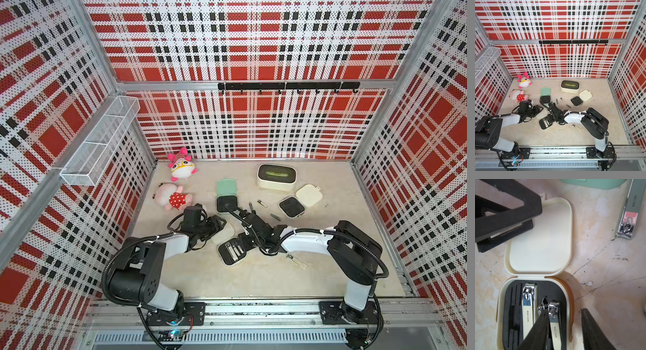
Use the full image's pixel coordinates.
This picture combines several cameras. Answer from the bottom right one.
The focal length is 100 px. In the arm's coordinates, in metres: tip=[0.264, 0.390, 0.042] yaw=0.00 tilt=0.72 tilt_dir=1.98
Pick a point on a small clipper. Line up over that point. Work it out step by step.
Small clipper: at (555, 326)
Where the gripper would land: (567, 313)
Gap right in the picture ≈ -0.014 m
Gap up in the picture ≈ -0.015 m
Picture right, in the arm's axes = (cos(yaw), sin(yaw)) = (cos(0.00), sin(0.00)) = (1.000, 0.000)
Picture up, in the arm's axes = (-sin(yaw), cos(yaw)) = (0.000, 1.000)
Move = gap right · picture right + gap up · picture up = -0.014 · (1.000, 0.000) + (-0.015) · (0.000, 1.000) = (-0.014, -0.015) m
Target = tip + move = (0.264, 0.390) + (-0.014, -0.015) = (0.250, 0.375) m
Distance to move = √((-0.014)² + (-0.015)²) = 0.021 m
Lined up before the move (within 0.02 m)? 0.021 ≥ 0.02, so no
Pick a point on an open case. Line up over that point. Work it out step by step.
Open case: at (513, 316)
Where the gripper would land: (567, 313)
Gap right in the picture ≈ -0.079 m
Gap up in the picture ≈ -0.012 m
Picture right, in the arm's axes = (cos(yaw), sin(yaw)) = (cos(0.00), sin(0.00)) = (1.000, 0.000)
Picture up, in the arm's axes = (-sin(yaw), cos(yaw)) = (0.000, 1.000)
Move = gap right · picture right + gap up · picture up = -0.079 · (1.000, 0.000) + (-0.012) · (0.000, 1.000) = (-0.079, -0.012) m
Target = tip + move = (0.264, 0.390) + (-0.079, -0.012) = (0.185, 0.378) m
Distance to move = √((-0.079)² + (-0.012)²) = 0.080 m
Lined up before the move (within 0.02 m)? 0.080 ≥ 0.02, so no
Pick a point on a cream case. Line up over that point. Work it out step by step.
Cream case: at (500, 312)
Where the gripper would land: (567, 313)
Gap right in the picture ≈ -0.101 m
Gap up in the picture ≈ -0.008 m
Picture right, in the arm's axes = (cos(yaw), sin(yaw)) = (cos(0.00), sin(0.00)) = (1.000, 0.000)
Picture up, in the arm's axes = (-sin(yaw), cos(yaw)) = (0.000, 1.000)
Move = gap right · picture right + gap up · picture up = -0.101 · (1.000, 0.000) + (-0.008) · (0.000, 1.000) = (-0.101, -0.008) m
Target = tip + move = (0.264, 0.390) + (-0.101, -0.008) = (0.163, 0.382) m
Distance to move = √((-0.101)² + (-0.008)²) = 0.101 m
Lined up before the move (within 0.02 m)? 0.101 ≥ 0.02, so no
